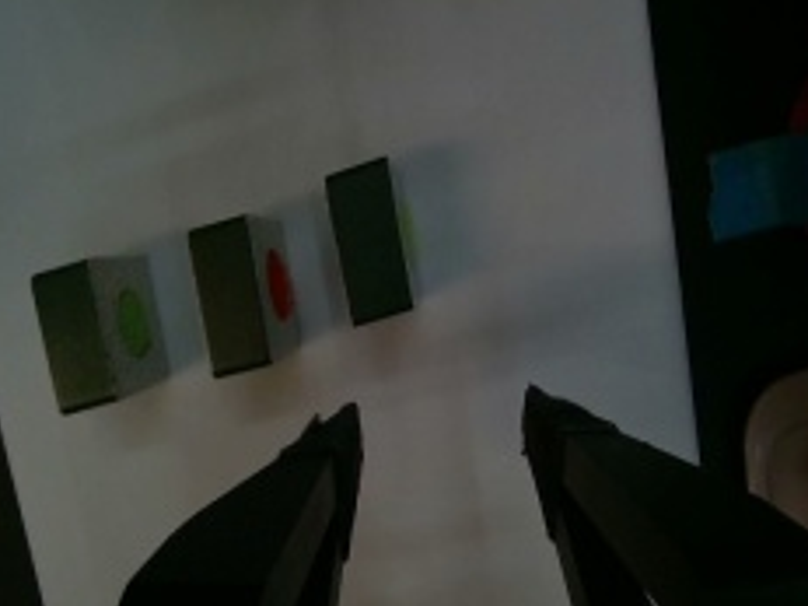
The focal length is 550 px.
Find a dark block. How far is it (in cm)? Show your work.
Position in the image: (362, 201)
Edge pixels: (340, 247), (399, 236)
Span in the image = sqrt((399 - 340)^2 + (247 - 236)^2) = 60 px
Physical span: about 1.9 cm
Distance = focal length * physical span / span in the image = 550 * 1.9 / 60 = 17.4 cm
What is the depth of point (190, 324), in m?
0.215
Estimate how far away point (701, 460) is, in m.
0.208
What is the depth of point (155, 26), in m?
0.203
